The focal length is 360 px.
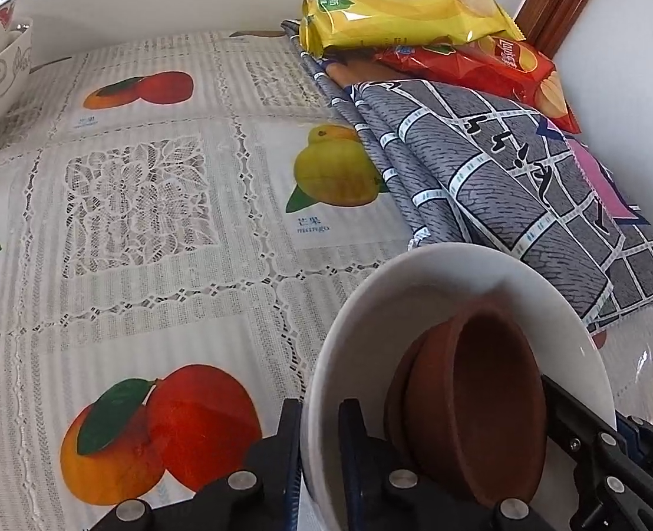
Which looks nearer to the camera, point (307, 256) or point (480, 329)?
point (480, 329)

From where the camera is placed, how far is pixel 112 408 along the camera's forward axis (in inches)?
4.48

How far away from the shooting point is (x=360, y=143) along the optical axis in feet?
0.722

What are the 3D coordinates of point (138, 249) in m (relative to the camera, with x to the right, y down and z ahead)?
(-0.087, -0.010, 0.154)

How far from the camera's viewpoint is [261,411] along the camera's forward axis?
0.129 m

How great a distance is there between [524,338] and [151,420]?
14.4 cm

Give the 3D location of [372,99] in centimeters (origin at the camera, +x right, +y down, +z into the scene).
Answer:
(2.7, -9.8, 19.6)

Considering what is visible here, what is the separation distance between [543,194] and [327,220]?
153 millimetres

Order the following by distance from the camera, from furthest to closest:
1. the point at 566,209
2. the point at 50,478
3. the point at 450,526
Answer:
1. the point at 566,209
2. the point at 50,478
3. the point at 450,526

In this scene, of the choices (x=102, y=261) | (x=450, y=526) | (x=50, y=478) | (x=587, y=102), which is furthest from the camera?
(x=587, y=102)

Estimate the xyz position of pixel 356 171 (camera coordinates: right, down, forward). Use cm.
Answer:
(1.8, -5.6, 21.3)

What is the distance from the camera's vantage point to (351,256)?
179 millimetres

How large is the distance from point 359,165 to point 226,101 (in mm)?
106

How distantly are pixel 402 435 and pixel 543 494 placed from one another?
0.077 metres

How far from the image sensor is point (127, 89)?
0.221 metres

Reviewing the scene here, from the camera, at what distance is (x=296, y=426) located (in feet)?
0.303

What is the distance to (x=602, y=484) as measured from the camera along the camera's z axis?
0.230 feet

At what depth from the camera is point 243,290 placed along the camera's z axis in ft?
0.509

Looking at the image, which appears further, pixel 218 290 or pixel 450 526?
pixel 218 290

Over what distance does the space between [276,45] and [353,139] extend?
17.2 cm

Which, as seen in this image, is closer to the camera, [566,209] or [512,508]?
[512,508]

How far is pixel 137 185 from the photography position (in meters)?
0.172

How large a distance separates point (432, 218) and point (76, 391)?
7.05 inches
